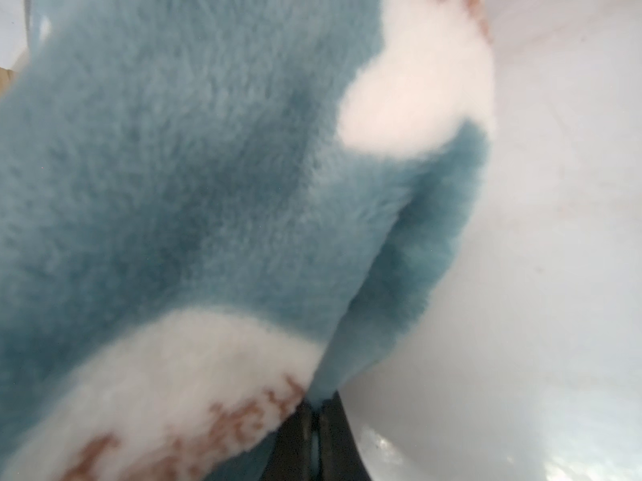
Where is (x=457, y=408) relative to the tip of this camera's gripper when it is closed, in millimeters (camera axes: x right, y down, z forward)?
(41, -2, -15)

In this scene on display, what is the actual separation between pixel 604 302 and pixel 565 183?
27mm

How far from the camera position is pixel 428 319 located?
83 millimetres

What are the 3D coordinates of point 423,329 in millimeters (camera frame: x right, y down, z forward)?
(31, 25, 83)

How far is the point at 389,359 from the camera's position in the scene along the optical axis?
89 mm

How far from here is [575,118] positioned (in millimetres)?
63

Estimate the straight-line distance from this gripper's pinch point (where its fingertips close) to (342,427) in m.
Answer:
0.028

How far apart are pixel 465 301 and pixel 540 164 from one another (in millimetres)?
37

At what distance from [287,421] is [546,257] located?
0.249 feet

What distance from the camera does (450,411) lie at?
0.082 meters

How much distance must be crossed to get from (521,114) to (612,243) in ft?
0.113

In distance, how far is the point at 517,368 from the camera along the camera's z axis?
0.238ft

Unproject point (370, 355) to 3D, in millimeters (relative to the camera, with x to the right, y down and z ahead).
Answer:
(16, 35, 88)

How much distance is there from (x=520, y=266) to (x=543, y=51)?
0.049 m

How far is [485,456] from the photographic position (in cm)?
7.8

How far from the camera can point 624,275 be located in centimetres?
6.2

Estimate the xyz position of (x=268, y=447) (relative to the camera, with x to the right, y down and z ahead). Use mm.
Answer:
(-14, 50, 71)

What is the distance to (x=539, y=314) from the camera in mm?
69

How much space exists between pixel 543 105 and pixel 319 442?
3.72 inches

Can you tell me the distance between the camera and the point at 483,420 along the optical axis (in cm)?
7.8
